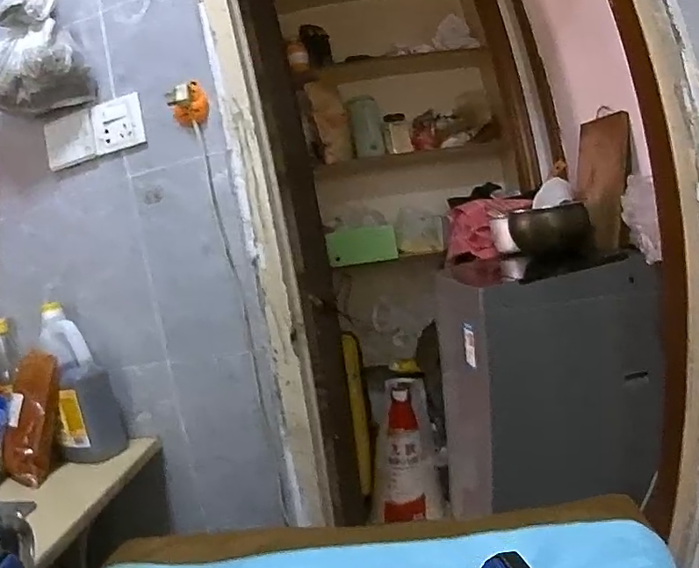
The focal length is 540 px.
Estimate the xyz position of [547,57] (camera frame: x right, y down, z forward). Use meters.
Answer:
(0.708, -0.806, 1.681)

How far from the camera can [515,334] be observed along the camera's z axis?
112.9cm

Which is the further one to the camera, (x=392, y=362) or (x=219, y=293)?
(x=392, y=362)

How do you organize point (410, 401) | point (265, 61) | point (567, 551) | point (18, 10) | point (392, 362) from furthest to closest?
point (392, 362) → point (410, 401) → point (265, 61) → point (18, 10) → point (567, 551)

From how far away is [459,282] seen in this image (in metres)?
1.300

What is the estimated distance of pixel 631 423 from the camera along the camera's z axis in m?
1.160

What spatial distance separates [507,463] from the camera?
1.165 metres

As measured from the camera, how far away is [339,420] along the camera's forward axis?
1.634m

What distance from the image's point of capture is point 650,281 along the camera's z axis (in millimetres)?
1135

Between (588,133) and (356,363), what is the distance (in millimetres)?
1081

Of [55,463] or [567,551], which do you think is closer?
[567,551]

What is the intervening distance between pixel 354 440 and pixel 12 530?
1.601 m

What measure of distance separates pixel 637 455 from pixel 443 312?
2.155ft

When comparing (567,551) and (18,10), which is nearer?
(567,551)

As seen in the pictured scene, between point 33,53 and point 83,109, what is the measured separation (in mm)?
128

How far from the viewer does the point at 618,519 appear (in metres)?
0.395

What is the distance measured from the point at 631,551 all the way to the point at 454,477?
130.5 cm

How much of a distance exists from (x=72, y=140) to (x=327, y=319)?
96.4cm

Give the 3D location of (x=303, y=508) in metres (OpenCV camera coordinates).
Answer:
(-0.069, 0.364, 0.824)

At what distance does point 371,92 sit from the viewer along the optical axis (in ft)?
6.851

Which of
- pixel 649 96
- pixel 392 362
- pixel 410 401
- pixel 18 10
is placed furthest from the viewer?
pixel 392 362

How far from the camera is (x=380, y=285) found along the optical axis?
2010 millimetres

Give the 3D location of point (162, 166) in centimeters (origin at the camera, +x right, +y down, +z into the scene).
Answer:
(-27.1, -18.6, 77.1)
